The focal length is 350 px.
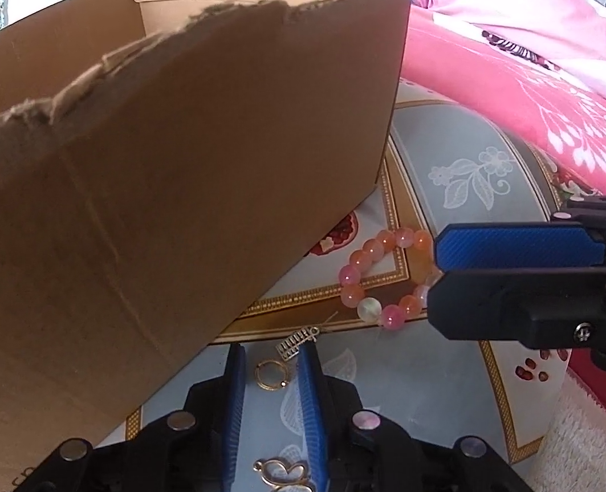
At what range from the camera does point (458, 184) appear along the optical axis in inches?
7.37

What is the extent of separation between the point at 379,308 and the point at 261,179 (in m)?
0.074

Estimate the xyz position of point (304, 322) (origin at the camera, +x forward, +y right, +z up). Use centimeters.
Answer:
(14.0, 0.1, -3.1)

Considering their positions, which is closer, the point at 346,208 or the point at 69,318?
the point at 69,318

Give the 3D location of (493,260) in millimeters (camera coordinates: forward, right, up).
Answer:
(99, 61, -4)

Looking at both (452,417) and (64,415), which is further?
(452,417)

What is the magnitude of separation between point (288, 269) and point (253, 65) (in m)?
0.098

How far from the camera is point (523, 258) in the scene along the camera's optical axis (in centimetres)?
9.5

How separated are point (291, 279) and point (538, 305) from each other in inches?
4.16

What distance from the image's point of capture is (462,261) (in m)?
0.104

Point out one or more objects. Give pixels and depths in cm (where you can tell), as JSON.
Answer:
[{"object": "small gold ring", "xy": [272, 375]}, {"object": "little silver charm", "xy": [296, 342]}, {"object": "cardboard box", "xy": [107, 207], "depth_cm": 6.0}, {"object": "beaded bracelet", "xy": [386, 279]}, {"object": "gold butterfly pendant", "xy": [288, 484], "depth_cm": 9.8}]

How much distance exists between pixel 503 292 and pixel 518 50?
1.612 feet

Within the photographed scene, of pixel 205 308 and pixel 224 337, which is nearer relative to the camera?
pixel 205 308

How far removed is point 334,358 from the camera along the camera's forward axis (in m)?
0.131

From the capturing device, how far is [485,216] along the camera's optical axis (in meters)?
0.175

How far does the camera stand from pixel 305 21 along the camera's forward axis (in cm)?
7.5

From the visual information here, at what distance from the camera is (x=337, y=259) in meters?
0.162

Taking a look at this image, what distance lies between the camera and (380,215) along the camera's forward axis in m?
0.182
